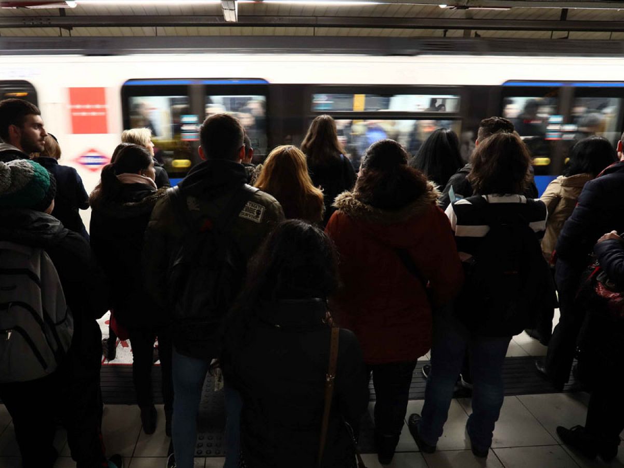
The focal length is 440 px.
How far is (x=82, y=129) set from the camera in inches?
189

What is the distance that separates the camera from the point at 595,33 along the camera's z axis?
42.6ft

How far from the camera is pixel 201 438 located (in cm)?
264

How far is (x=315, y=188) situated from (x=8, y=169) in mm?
1627

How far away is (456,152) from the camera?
10.7 feet

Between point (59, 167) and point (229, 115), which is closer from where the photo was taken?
point (229, 115)

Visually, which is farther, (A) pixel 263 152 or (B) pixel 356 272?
(A) pixel 263 152

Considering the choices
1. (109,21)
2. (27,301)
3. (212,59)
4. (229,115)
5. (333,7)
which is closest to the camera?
(27,301)

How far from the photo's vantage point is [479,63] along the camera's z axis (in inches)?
211

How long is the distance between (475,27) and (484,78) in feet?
11.3

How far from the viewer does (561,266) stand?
3.17m

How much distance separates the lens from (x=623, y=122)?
584 centimetres

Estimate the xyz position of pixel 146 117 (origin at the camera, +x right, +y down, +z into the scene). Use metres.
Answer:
(-1.88, -1.32, 4.89)

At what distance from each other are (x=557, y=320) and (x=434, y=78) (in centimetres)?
293

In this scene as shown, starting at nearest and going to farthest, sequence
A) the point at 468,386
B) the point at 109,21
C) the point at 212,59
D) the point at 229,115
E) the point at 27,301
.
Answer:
the point at 27,301, the point at 229,115, the point at 468,386, the point at 212,59, the point at 109,21

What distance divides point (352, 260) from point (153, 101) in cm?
376

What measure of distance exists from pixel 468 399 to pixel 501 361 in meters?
0.90

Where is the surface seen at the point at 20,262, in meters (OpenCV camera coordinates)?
(-1.13, 0.11, 1.63)

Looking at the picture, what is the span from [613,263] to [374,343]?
4.13 feet

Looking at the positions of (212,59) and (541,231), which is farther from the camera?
(212,59)

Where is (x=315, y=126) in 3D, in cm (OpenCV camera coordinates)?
(2, -80, 330)

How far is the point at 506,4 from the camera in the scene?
562cm

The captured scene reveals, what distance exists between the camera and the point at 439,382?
8.23 feet
